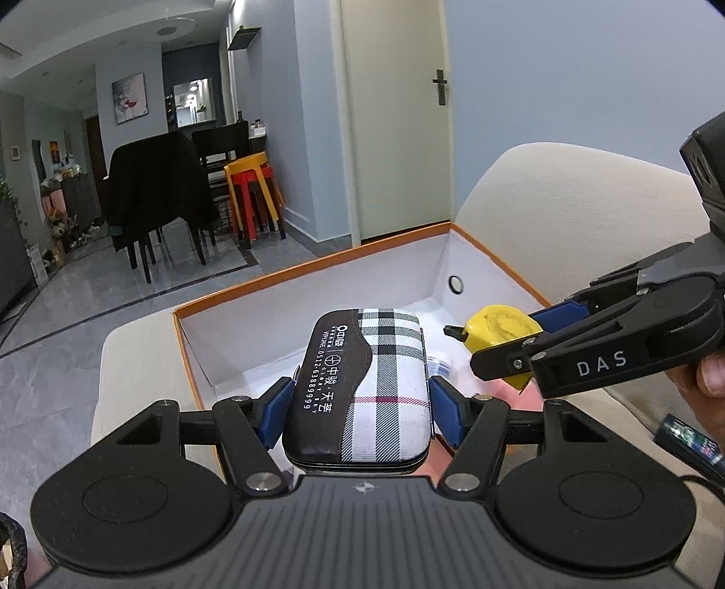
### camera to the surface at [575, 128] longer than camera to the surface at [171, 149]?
no

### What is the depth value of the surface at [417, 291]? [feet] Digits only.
1.3

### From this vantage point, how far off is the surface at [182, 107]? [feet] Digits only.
11.5

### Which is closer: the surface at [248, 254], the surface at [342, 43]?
surface at [342, 43]

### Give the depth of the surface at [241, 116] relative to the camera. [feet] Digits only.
8.8

